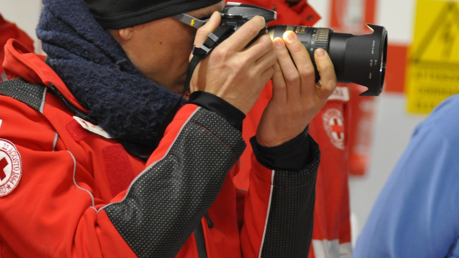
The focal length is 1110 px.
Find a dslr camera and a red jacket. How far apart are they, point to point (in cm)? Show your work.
Dslr camera: pixel (336, 45), depth ≈ 170.3 cm
Red jacket: pixel (326, 186), depth ≈ 229.8 cm
Difference across the image ≈ 27.0 cm
Depth difference = 229.8 - 170.3 = 59.5 cm
Total distance = √(difference across the image² + depth difference²) = √(27.0² + 59.5²) = 65.3 cm
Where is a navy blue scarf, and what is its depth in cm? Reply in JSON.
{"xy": [101, 70], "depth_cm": 165.4}
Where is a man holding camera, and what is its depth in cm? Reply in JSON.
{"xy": [143, 153], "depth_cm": 170.5}
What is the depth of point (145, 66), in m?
1.728
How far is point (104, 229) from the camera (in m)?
1.543
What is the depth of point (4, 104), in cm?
159.7
